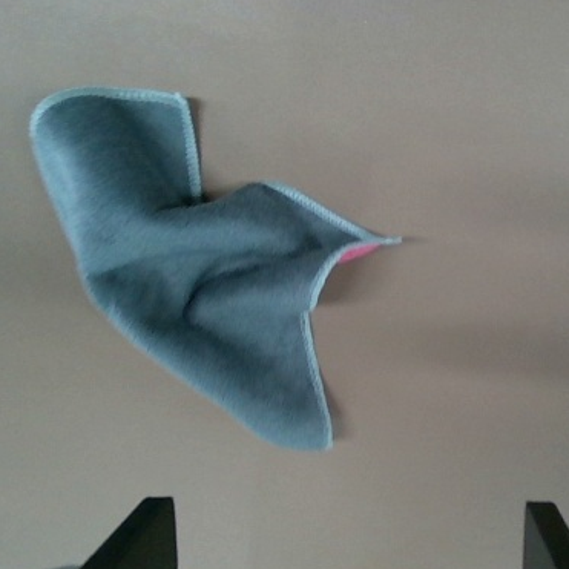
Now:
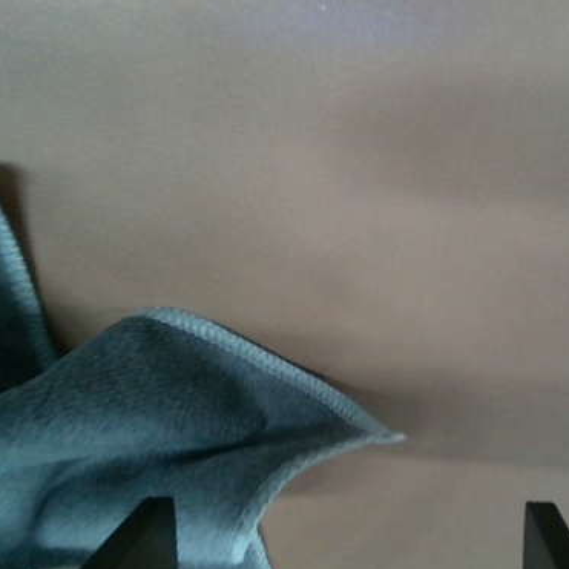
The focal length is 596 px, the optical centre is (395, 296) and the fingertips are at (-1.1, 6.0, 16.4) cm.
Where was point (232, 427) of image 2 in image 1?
[303, 247]
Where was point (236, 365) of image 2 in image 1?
[308, 215]
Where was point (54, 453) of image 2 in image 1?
[215, 244]
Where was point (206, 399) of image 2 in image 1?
[292, 228]
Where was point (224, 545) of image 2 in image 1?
[301, 296]
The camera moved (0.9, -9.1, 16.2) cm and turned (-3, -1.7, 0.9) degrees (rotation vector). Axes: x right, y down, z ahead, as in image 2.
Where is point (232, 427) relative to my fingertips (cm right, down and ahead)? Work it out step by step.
In image 1: (303, 247)
Lens distortion: small
With the camera's turn undone = (303, 247) rotated by (3, 1.7, -0.9) degrees = (320, 217)
Shift in y = 217 − 427 = -210 px
Pixels from centre = 217 − 296 = -79 px
Depth = (focal length × move down − pixels from centre × move ahead) / shift = (596 × (-9.1) − (-79) × 16.2) / (-210) = (-5423.6 − (-1279.8)) / (-210) = -4143.8 / (-210) = 19.7 cm
Right of the camera = (x − centre x) × depth / focal length = (232 − 395) × 19.7 / 596 = -5.4 cm
Down from the camera = (y − centre y) × depth / focal length = (427 − 296) × 19.7 / 596 = 4.3 cm
From the fingertips = (right, down, depth) − fingertips = (-5.4, 4.3, 19.7) − (-1.1, 6.0, 16.4) = (-4.3, -1.7, 3.3) cm
Between the fingers? no
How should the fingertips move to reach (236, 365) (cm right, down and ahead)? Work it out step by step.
In image 1: (308, 215)
Lens distortion: small
With the camera's turn undone = (308, 215) rotated by (3, 1.7, -0.9) degrees = (324, 185)
Shift in y = 185 − 365 = -180 px
Pixels from centre = 185 − 296 = -111 px
Depth = (focal length × move down − pixels from centre × move ahead) / shift = (596 × (-9.1) − (-111) × 16.2) / (-180) = (-5423.6 − (-1798.2)) / (-180) = -3625.4 / (-180) = 20.1 cm
Right of the camera = (x − centre x) × depth / focal length = (236 − 395) × 20.1 / 596 = -5.4 cm
Down from the camera = (y − centre y) × depth / focal length = (365 − 296) × 20.1 / 596 = 2.3 cm
From the fingertips = (right, down, depth) − fingertips = (-5.4, 2.3, 20.1) − (-1.1, 6.0, 16.4) = (-4.3, -3.7, 3.7) cm
Between the fingers? no
